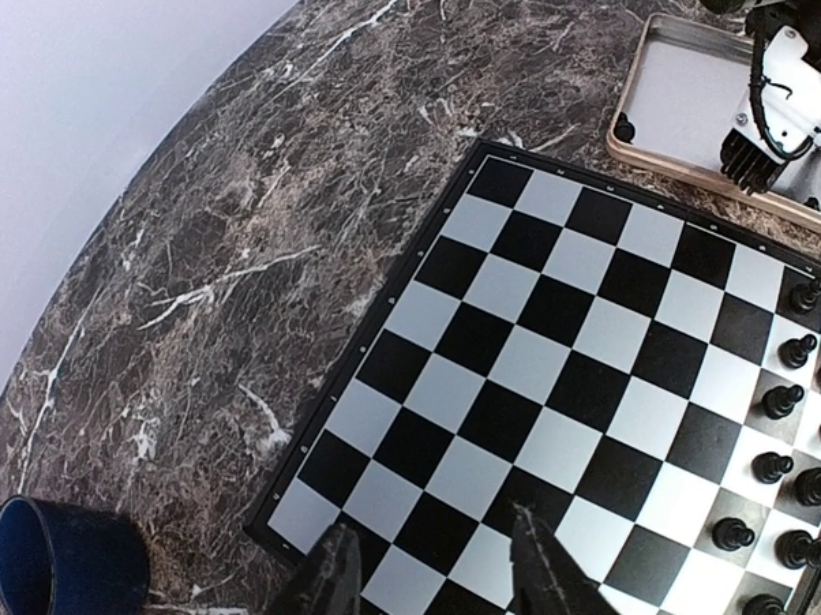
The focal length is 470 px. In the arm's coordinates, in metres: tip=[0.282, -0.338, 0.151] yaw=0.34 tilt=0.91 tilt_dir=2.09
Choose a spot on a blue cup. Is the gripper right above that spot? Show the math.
Blue cup: pixel (74, 562)
Going straight down, the gripper lands at: (495, 525)
Error right in the picture ≈ -0.230 m
Error up in the picture ≈ -0.045 m
Picture right, in the arm's axes = (cos(yaw), sin(yaw)) = (cos(0.34), sin(0.34)) = (0.943, 0.333)
Picture up, in the arm's axes = (-sin(yaw), cos(yaw)) = (-0.333, 0.943)
Move = error right * picture right + error up * picture up = -0.230 * (0.943, 0.333) + (-0.045) * (-0.333, 0.943) = (-0.202, -0.119) m
Target = tip + move = (0.282, -0.338) + (-0.202, -0.119) = (0.080, -0.457) m
Distance to move = sqrt((-0.202)^2 + (-0.119)^2) = 0.234 m
Lined up (within 0.02 m)? 0.234 >= 0.02, so no
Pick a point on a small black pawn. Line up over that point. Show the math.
Small black pawn: pixel (795, 351)
Going straight down, the gripper lands at: (495, 525)
Error right in the picture ≈ 0.159 m
Error up in the picture ≈ 0.060 m
Picture right, in the arm's axes = (cos(yaw), sin(yaw)) = (cos(0.34), sin(0.34)) = (0.943, 0.333)
Picture up, in the arm's axes = (-sin(yaw), cos(yaw)) = (-0.333, 0.943)
Move = error right * picture right + error up * picture up = 0.159 * (0.943, 0.333) + 0.060 * (-0.333, 0.943) = (0.130, 0.110) m
Target = tip + move = (0.282, -0.338) + (0.130, 0.110) = (0.412, -0.228) m
Distance to move = sqrt(0.130^2 + 0.110^2) = 0.170 m
Lined up before moving (within 0.02 m)? 0.170 >= 0.02, so no
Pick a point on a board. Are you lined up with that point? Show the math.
Board: pixel (562, 355)
Going straight down, the gripper lands at: (495, 525)
Error right in the picture ≈ 0.037 m
Error up in the picture ≈ 0.079 m
Picture right, in the arm's axes = (cos(yaw), sin(yaw)) = (cos(0.34), sin(0.34)) = (0.943, 0.333)
Picture up, in the arm's axes = (-sin(yaw), cos(yaw)) = (-0.333, 0.943)
Move = error right * picture right + error up * picture up = 0.037 * (0.943, 0.333) + 0.079 * (-0.333, 0.943) = (0.009, 0.087) m
Target = tip + move = (0.282, -0.338) + (0.009, 0.087) = (0.291, -0.251) m
Distance to move = sqrt(0.009^2 + 0.087^2) = 0.087 m
Lined up (within 0.02 m)? 0.087 >= 0.02, so no
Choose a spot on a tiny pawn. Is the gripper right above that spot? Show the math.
Tiny pawn: pixel (780, 401)
Going straight down, the gripper lands at: (495, 525)
Error right in the picture ≈ 0.144 m
Error up in the picture ≈ 0.037 m
Picture right, in the arm's axes = (cos(yaw), sin(yaw)) = (cos(0.34), sin(0.34)) = (0.943, 0.333)
Picture up, in the arm's axes = (-sin(yaw), cos(yaw)) = (-0.333, 0.943)
Move = error right * picture right + error up * picture up = 0.144 * (0.943, 0.333) + 0.037 * (-0.333, 0.943) = (0.123, 0.083) m
Target = tip + move = (0.282, -0.338) + (0.123, 0.083) = (0.405, -0.255) m
Distance to move = sqrt(0.123^2 + 0.083^2) = 0.148 m
Lined up (within 0.02 m)? 0.148 >= 0.02, so no
